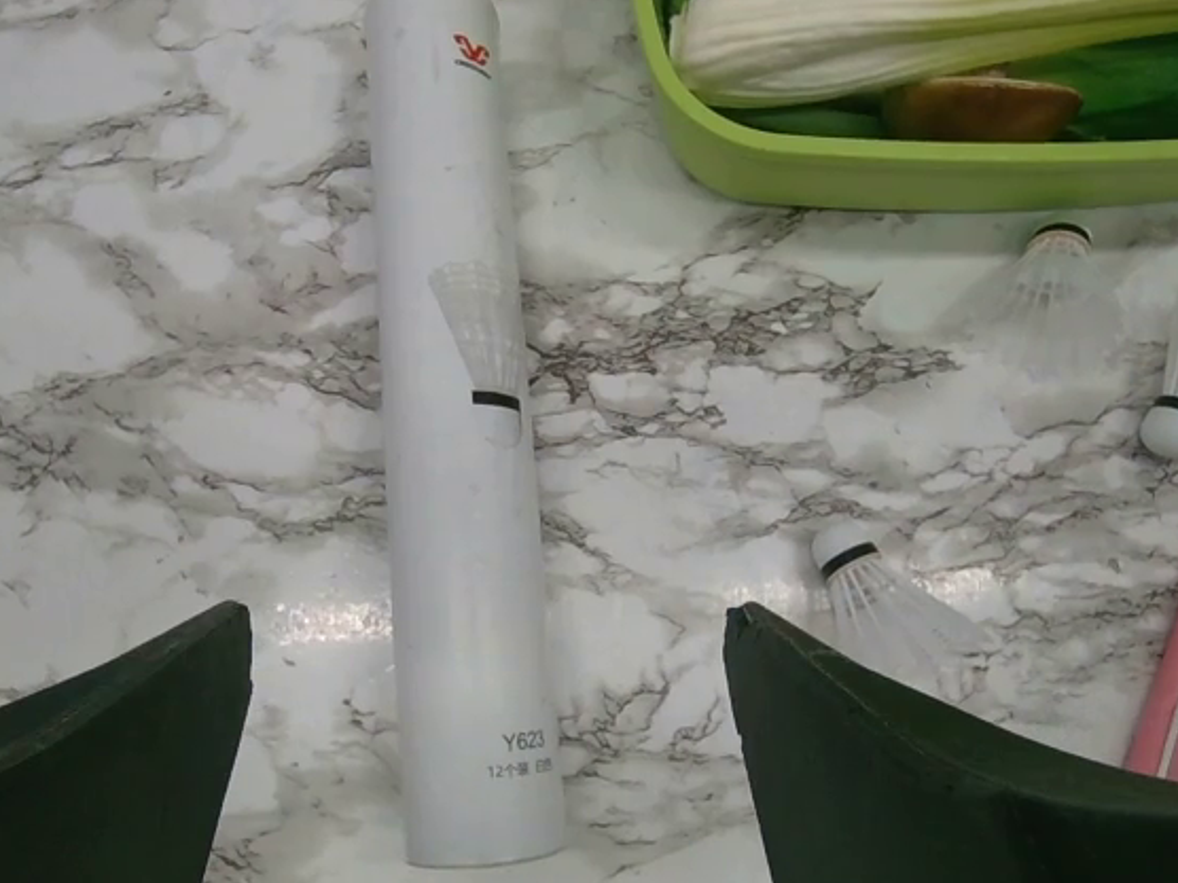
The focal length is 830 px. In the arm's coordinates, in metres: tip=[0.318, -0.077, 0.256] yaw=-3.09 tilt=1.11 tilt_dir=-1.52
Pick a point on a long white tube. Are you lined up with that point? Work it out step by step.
Long white tube: at (473, 697)
Where the gripper would land if lowered vertically: (510, 667)
Gap right in the picture ~ -0.015 m
Gap up in the picture ~ -0.012 m
Picture right, in the arm's axes = (cos(yaw), sin(yaw)) = (cos(-3.09), sin(-3.09)) = (-0.999, -0.052)
Picture up, in the arm's axes = (-sin(yaw), cos(yaw)) = (0.052, -0.999)
Move = gap right * picture right + gap up * picture up = -0.015 * (-0.999, -0.052) + (-0.012) * (0.052, -0.999) = (0.014, 0.013) m
New position = tip + move = (0.318, -0.077) + (0.014, 0.013) = (0.332, -0.064) m
Distance to move = sqrt(0.014**2 + 0.013**2) = 0.019 m
Lined up (within 0.02 m)? 0.019 < 0.02, so yes
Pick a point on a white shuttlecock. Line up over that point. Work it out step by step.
White shuttlecock: at (893, 627)
Where the gripper would land if lowered vertically: (510, 667)
Gap right in the picture ~ 0.176 m
Gap up in the picture ~ 0.019 m
Picture right, in the arm's axes = (cos(yaw), sin(yaw)) = (cos(-3.09), sin(-3.09)) = (-0.999, -0.052)
Picture up, in the arm's axes = (-sin(yaw), cos(yaw)) = (0.052, -0.999)
Move = gap right * picture right + gap up * picture up = 0.176 * (-0.999, -0.052) + 0.019 * (0.052, -0.999) = (-0.175, -0.028) m
New position = tip + move = (0.318, -0.077) + (-0.175, -0.028) = (0.143, -0.105) m
Distance to move = sqrt((-0.175)**2 + (-0.028)**2) = 0.177 m
Lined up before moving (within 0.02 m)? 0.177 >= 0.02, so no
